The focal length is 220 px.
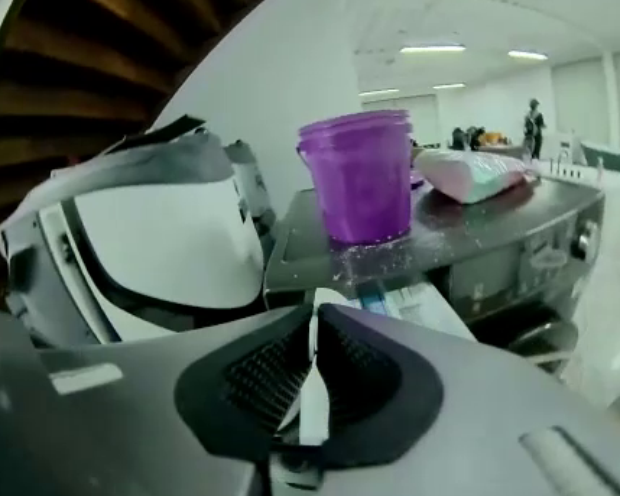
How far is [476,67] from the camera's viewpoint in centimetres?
254.2

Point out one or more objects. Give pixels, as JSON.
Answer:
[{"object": "thin white scoop", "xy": [310, 394]}]

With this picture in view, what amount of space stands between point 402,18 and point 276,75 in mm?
2331

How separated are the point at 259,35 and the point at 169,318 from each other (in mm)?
1726

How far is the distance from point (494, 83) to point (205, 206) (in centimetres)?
547.6

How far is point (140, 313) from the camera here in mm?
381

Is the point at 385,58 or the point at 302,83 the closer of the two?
the point at 302,83

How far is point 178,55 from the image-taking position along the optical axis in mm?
923

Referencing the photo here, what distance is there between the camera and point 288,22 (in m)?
1.027

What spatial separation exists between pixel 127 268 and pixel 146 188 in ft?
0.507

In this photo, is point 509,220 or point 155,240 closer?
point 509,220

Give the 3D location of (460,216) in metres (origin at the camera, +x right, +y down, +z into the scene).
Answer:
(0.224, -0.039, 0.282)

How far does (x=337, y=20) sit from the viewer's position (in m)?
1.060

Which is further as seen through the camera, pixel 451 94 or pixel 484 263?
pixel 451 94

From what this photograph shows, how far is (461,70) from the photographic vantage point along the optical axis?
106.11 inches

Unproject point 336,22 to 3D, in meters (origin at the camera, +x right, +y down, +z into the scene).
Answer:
(0.177, -1.634, 1.066)

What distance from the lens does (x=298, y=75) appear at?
4.053 feet

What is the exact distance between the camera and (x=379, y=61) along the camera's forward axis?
9.317ft
